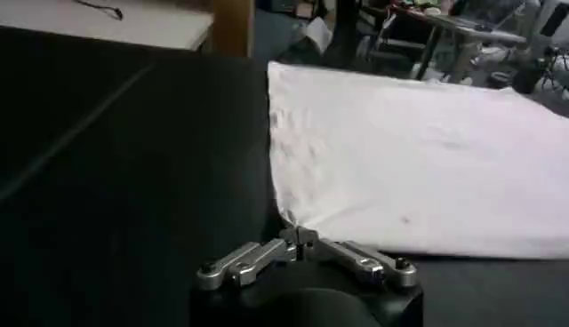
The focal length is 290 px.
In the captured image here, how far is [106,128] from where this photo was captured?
0.351 metres

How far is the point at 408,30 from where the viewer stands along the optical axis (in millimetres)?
3615

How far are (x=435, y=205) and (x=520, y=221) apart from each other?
0.289 feet

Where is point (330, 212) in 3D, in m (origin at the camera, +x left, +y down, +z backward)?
(-0.046, 0.047, -0.282)

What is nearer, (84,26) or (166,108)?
(166,108)

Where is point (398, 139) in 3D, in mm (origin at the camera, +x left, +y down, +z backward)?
(-167, -36, -421)

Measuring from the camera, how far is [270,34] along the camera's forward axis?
4.303 m

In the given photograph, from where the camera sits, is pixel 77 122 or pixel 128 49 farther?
pixel 128 49

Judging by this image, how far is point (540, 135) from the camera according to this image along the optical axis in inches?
18.82

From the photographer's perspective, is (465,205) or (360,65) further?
(360,65)

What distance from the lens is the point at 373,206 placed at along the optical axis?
0.297 meters

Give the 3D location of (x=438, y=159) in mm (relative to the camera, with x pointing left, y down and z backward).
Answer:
(-207, -6, -388)

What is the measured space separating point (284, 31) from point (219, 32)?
3748 millimetres

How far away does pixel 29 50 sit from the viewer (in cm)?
51.5

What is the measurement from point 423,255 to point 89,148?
0.352 meters

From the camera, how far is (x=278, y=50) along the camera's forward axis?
146.73 inches

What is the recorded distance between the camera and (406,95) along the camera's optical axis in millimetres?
559

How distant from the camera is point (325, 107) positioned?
0.481 m

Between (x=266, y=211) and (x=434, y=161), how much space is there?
24.3 cm

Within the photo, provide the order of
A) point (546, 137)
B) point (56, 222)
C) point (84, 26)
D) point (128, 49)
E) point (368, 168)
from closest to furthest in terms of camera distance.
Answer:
point (56, 222) < point (368, 168) < point (546, 137) < point (128, 49) < point (84, 26)

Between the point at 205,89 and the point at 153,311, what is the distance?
0.366 m

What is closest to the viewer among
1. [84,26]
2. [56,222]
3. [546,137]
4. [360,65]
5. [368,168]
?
[56,222]

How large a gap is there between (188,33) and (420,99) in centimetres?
60.7
